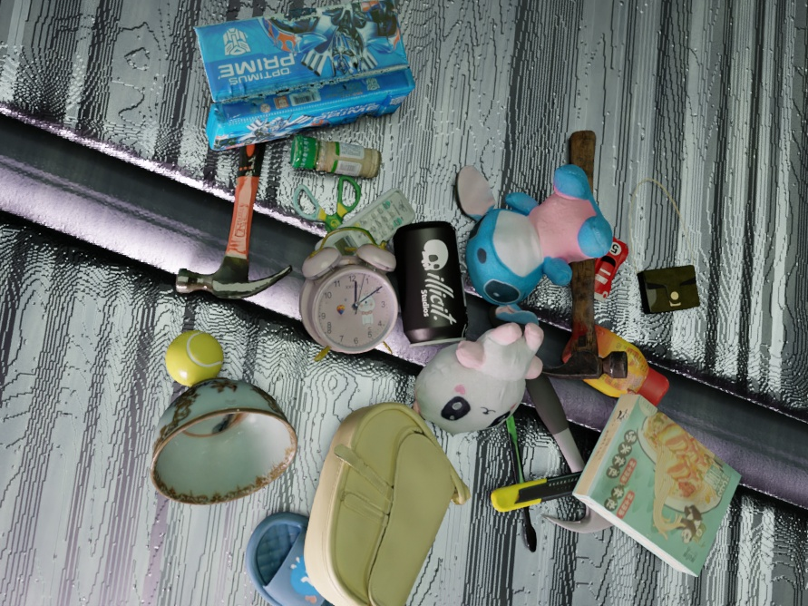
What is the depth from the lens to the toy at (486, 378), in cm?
97.9
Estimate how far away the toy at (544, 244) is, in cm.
101.6
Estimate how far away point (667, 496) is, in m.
1.00
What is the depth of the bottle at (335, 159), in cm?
102.9
